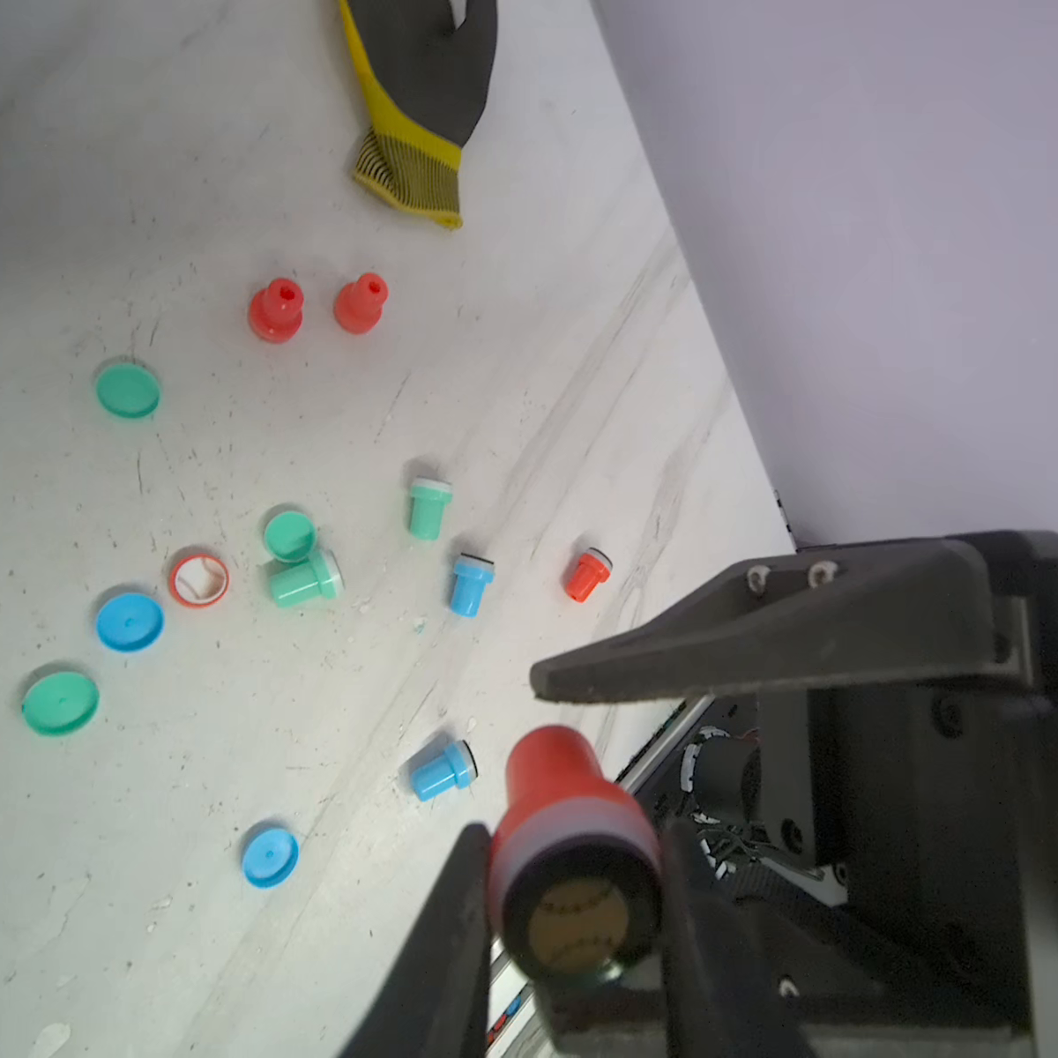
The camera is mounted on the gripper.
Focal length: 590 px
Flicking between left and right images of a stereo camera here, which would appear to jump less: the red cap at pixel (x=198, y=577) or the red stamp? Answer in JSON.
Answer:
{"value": "the red cap"}
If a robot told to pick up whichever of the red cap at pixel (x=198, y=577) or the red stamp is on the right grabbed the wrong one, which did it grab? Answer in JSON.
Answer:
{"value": "the red cap"}
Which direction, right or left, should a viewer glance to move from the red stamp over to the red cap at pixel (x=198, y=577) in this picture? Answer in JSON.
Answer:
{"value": "left"}
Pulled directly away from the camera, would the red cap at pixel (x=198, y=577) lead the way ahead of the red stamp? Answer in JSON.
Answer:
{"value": "yes"}
